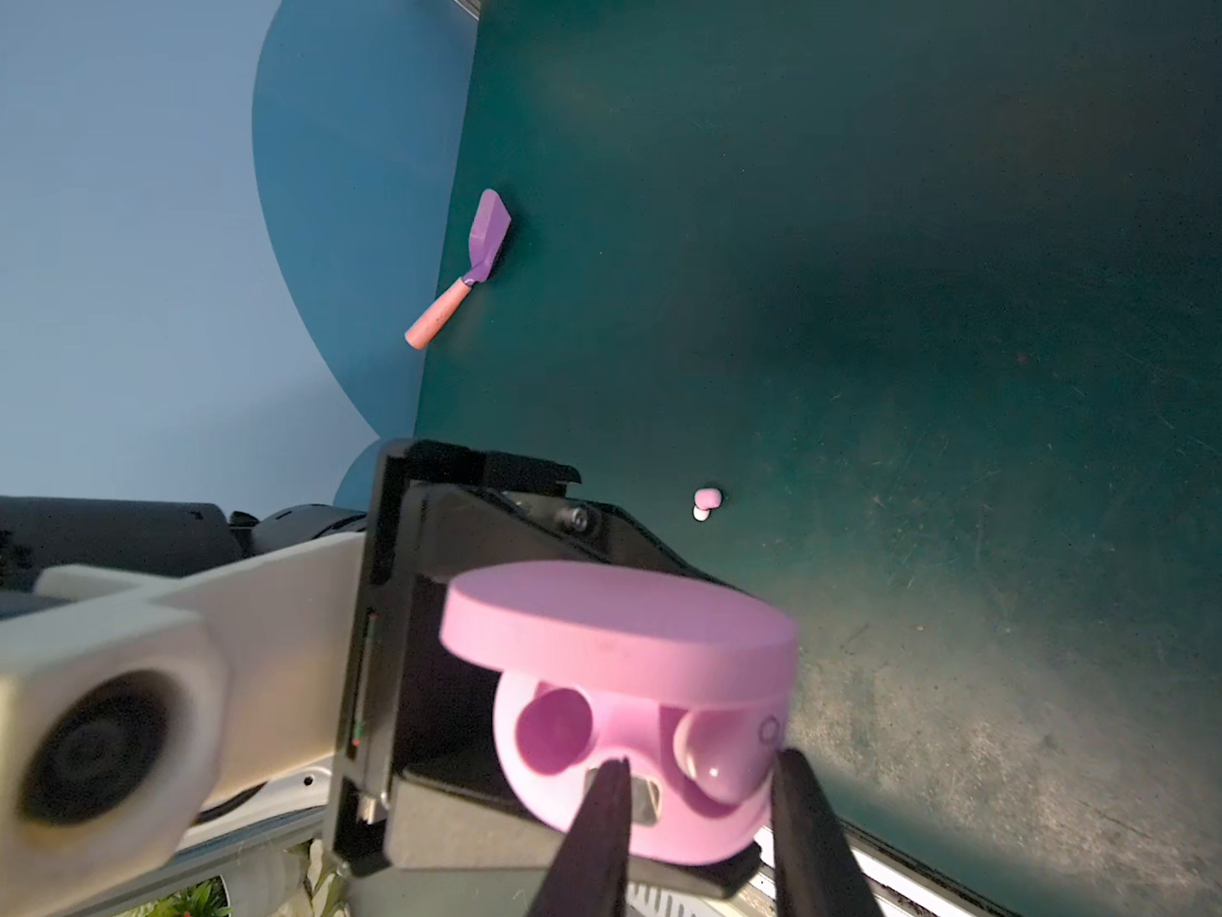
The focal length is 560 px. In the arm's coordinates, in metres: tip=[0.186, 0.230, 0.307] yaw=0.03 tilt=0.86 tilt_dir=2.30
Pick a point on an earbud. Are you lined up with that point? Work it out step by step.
Earbud: at (723, 753)
Going straight down, the gripper lands at: (690, 775)
Gap right in the image ~ 0.006 m
Gap up in the image ~ 0.004 m
Image right, in the arm's axes = (cos(yaw), sin(yaw)) = (cos(0.03), sin(0.03)) = (1.000, 0.030)
Image up, in the arm's axes = (-sin(yaw), cos(yaw)) = (-0.030, 1.000)
Move = gap right * image right + gap up * image up = 0.006 * (1.000, 0.030) + 0.004 * (-0.030, 1.000) = (0.006, 0.004) m
Goal = tip + move = (0.186, 0.230) + (0.006, 0.004) = (0.192, 0.234) m
Distance to move = sqrt(0.006**2 + 0.004**2) = 0.007 m
Lined up (within 0.02 m)? 0.007 < 0.02, so yes
